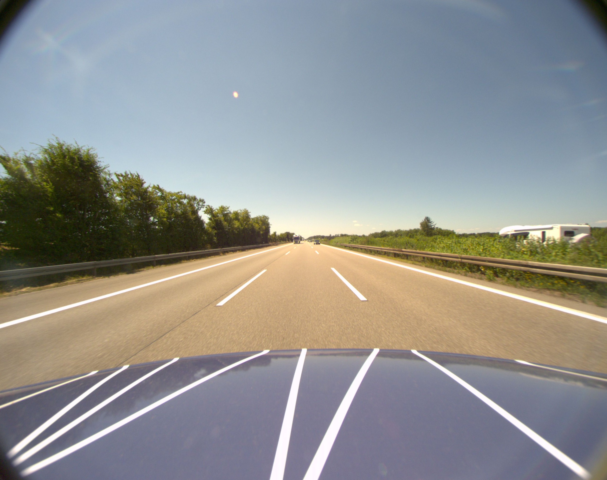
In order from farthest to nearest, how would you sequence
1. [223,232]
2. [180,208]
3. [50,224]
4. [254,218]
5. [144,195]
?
[254,218] → [223,232] → [180,208] → [144,195] → [50,224]

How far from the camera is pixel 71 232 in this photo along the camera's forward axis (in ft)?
37.9

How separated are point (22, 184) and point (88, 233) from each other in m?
3.38

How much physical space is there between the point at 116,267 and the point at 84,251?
3903mm

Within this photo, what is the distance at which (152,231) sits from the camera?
17.6 meters

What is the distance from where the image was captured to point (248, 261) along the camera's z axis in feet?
55.6

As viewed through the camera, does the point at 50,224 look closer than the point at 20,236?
No

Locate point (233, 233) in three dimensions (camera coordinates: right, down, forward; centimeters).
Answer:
(-1263, -153, 3757)

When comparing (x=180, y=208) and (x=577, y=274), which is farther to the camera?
(x=180, y=208)

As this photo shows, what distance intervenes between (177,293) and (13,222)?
387 inches

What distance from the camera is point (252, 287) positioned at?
770 cm

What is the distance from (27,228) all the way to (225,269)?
28.7 ft

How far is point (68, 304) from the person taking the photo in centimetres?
619

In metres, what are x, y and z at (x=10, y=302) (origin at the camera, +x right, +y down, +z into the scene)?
(-9.16, 1.86, 6.64)

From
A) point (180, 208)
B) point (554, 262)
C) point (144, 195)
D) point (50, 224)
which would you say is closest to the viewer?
point (554, 262)

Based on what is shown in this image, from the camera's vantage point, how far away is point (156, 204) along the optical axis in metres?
17.6

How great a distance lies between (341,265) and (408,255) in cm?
422

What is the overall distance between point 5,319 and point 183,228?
60.9 ft

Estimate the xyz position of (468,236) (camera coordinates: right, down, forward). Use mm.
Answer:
(35009, -1162, 45409)

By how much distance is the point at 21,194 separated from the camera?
9348 mm

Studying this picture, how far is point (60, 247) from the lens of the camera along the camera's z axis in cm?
1073

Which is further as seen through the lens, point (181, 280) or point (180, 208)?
point (180, 208)

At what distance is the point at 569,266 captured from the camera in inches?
234
